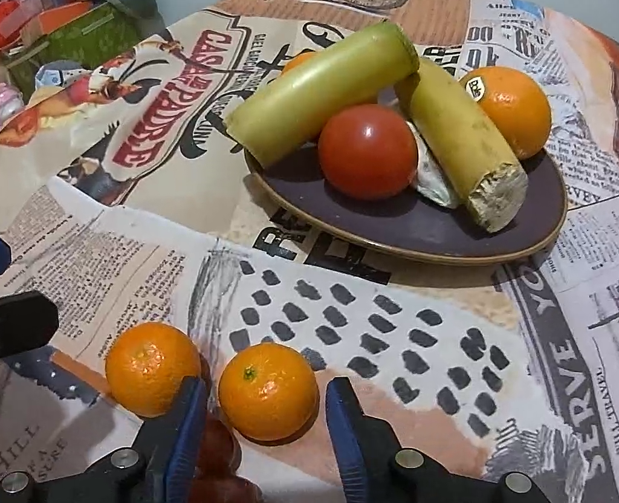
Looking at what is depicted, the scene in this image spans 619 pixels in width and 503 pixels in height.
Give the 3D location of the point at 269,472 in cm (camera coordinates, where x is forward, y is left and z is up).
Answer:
(11.2, 1.2, -7.6)

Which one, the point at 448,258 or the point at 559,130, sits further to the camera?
the point at 559,130

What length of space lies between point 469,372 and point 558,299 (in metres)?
0.069

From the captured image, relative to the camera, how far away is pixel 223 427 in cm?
11.8

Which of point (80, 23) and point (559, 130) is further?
point (80, 23)

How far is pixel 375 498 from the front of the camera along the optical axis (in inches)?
2.53

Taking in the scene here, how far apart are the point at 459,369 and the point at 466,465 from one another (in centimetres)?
3.8

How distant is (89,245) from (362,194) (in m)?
0.161

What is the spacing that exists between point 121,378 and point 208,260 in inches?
3.14

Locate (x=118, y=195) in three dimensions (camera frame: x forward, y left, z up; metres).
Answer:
(0.229, 0.128, 0.041)

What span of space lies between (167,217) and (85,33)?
4.636ft

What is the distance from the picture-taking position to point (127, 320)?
15.9 cm

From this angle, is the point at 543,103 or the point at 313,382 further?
the point at 543,103

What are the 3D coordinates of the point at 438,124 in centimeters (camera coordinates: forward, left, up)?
(17.7, -6.7, 6.6)

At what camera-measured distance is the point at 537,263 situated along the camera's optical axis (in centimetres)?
16.9

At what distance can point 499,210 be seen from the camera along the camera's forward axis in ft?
0.523

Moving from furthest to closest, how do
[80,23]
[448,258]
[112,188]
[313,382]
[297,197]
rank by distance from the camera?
1. [80,23]
2. [112,188]
3. [297,197]
4. [448,258]
5. [313,382]

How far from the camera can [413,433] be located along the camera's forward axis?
120 mm

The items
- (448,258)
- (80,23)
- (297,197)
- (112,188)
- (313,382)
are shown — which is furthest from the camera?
(80,23)

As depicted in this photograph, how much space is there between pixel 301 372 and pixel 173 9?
5.360 ft

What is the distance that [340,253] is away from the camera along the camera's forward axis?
177 millimetres

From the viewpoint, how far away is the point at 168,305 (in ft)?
0.540

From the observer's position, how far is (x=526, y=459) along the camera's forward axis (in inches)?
4.35
